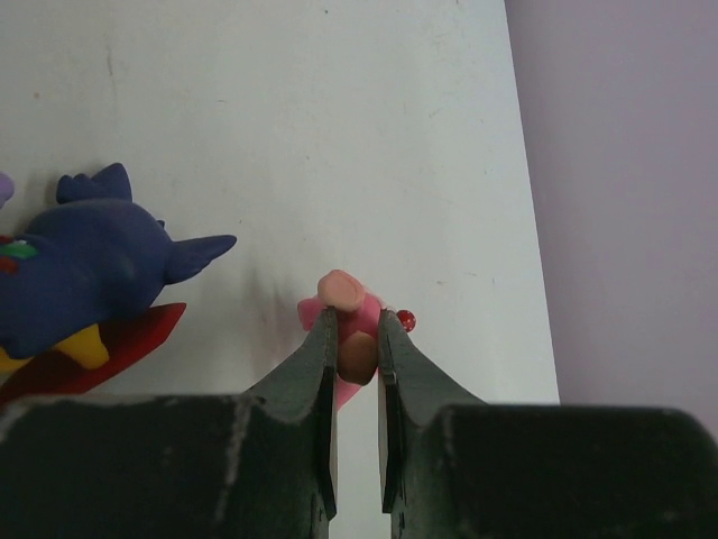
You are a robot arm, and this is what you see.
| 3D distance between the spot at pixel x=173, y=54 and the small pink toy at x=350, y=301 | 122 mm |
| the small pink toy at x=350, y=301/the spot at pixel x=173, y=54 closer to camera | the small pink toy at x=350, y=301 |
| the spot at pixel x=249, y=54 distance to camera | 204 mm |
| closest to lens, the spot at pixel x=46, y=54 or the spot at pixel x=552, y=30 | the spot at pixel x=46, y=54 |
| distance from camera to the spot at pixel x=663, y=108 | 548 mm |
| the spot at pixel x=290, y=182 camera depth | 212 mm |
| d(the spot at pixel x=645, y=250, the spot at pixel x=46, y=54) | 610 mm |
